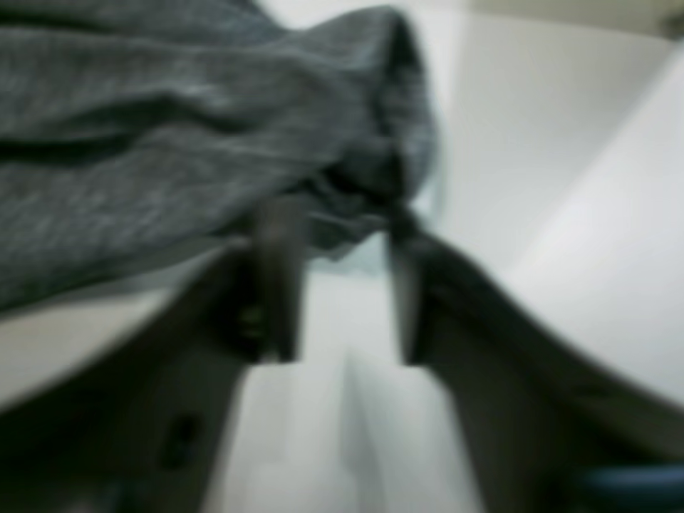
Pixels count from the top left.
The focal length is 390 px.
camera proximity the spot at (377, 248) vs the spot at (677, 162)	the spot at (377, 248)
distance the spot at (377, 248) to the spot at (108, 53)	14 cm
d_depth(the spot at (638, 304), the spot at (315, 286))	6 cm
depth of the spot at (117, 95)	14 cm
3D distance between the spot at (315, 286) and the spot at (117, 95)	11 cm
the spot at (672, 395) range from camera	25 cm
the spot at (672, 395) / the spot at (677, 162) distance	16 cm
the spot at (108, 53) camera distance	14 cm
